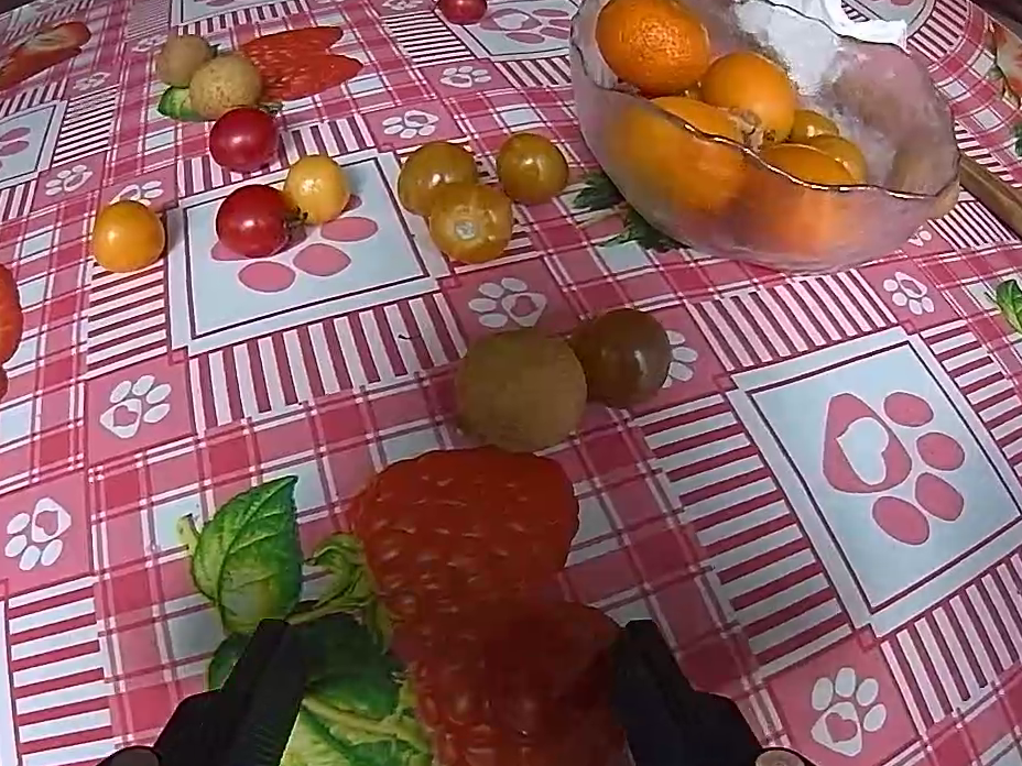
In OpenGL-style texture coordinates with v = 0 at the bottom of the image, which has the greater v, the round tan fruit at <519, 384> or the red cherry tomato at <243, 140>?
the red cherry tomato
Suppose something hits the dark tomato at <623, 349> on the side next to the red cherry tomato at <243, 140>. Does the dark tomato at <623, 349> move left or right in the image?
right
